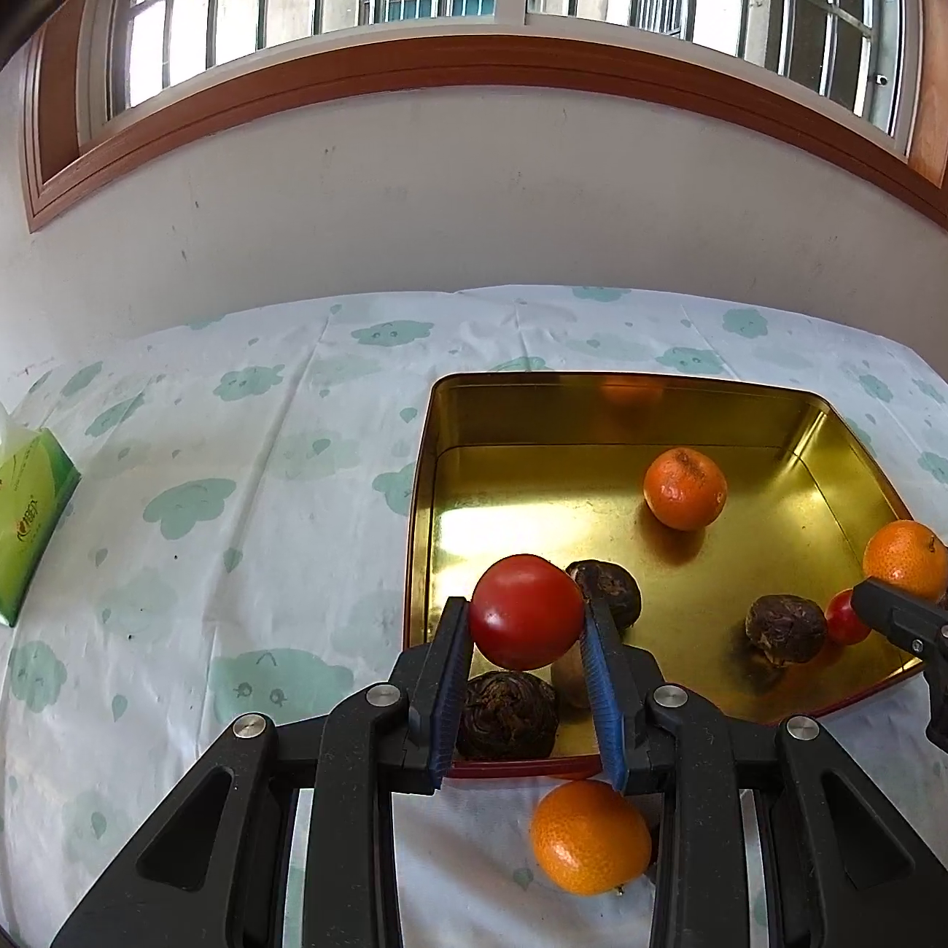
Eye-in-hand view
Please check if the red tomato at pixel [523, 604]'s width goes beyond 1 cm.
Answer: yes
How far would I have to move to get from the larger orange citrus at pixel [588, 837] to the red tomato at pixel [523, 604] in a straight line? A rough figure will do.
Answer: 7 cm
